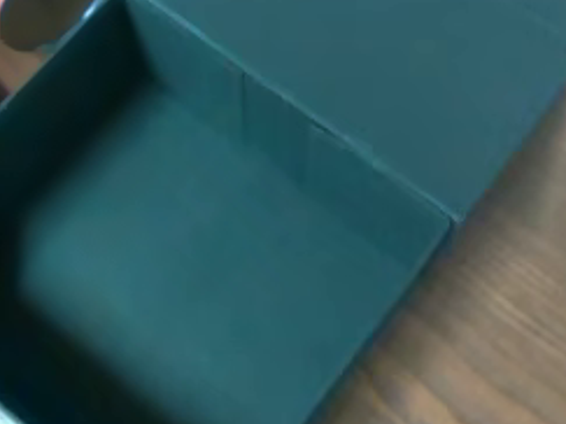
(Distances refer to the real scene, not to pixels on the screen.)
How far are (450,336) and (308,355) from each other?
2.94 inches

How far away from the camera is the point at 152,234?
1.330 ft

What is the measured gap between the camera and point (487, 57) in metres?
0.412

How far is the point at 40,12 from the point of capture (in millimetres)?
411

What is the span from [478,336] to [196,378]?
0.147 meters

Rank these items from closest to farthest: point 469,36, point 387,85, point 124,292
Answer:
point 387,85
point 124,292
point 469,36

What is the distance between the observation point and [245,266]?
0.399 metres

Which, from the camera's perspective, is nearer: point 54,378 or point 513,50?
point 54,378

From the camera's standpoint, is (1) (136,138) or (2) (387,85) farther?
(1) (136,138)

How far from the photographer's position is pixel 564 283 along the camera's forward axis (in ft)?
1.308

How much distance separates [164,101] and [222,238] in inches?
3.44

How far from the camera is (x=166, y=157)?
1.382 feet

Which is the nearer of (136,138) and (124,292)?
(124,292)

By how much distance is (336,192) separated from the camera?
382mm

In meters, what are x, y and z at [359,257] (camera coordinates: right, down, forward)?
(0.041, 0.025, 0.401)

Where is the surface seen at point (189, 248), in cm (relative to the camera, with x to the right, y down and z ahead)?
(-4.9, 2.0, 40.3)

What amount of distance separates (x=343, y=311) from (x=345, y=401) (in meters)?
0.047

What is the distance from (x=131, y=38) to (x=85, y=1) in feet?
0.175

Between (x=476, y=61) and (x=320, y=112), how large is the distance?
0.112m

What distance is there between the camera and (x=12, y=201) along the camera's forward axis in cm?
39.4

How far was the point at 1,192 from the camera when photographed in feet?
1.236

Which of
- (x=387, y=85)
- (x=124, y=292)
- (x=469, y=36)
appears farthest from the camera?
(x=469, y=36)

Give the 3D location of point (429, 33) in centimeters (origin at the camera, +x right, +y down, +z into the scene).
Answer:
(7.8, -9.4, 41.0)
